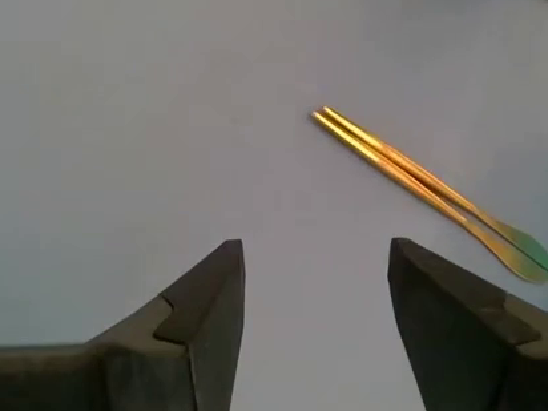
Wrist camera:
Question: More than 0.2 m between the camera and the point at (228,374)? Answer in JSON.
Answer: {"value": false}

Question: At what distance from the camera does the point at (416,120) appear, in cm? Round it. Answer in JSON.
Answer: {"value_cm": 30}

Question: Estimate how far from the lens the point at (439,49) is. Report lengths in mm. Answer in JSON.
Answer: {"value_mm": 314}

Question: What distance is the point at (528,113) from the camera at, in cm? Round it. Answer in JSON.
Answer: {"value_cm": 33}

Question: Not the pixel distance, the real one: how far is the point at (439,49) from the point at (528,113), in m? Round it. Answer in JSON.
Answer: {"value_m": 0.09}

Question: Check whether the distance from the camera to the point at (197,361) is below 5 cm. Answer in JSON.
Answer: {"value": false}

